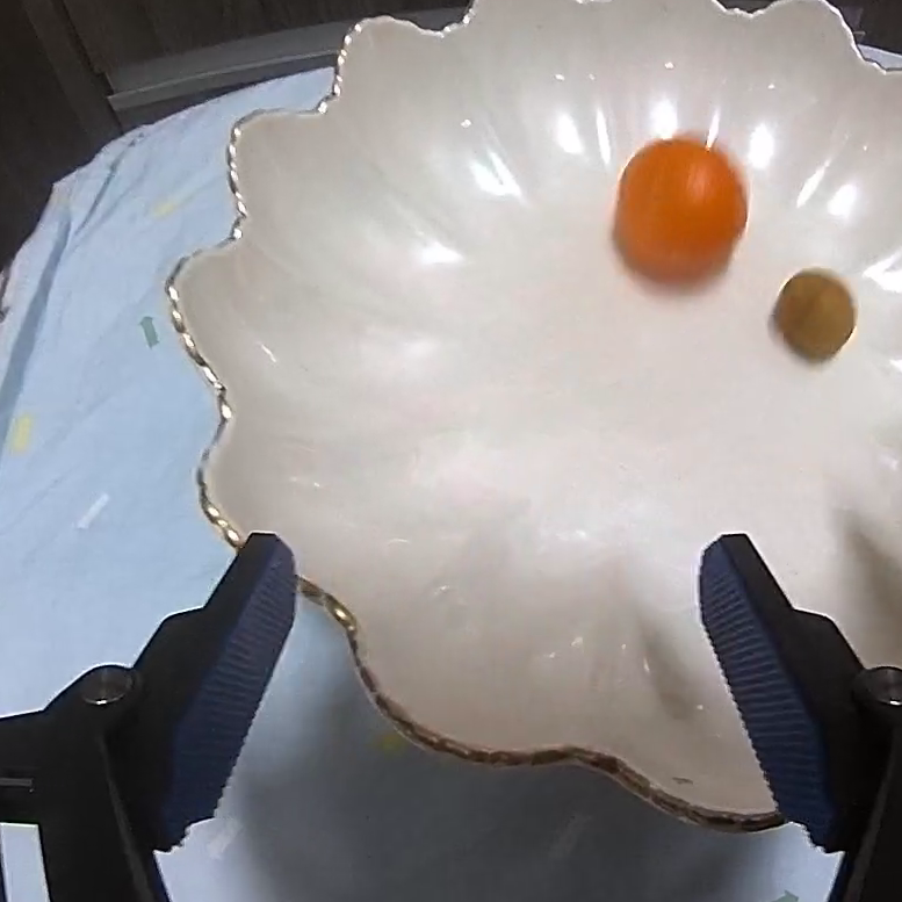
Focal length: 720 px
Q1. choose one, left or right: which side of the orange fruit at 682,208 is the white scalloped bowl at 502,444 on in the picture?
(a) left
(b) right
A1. a

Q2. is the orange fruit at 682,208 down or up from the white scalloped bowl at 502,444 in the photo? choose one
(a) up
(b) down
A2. a

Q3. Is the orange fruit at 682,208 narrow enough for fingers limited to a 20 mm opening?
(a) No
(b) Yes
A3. a

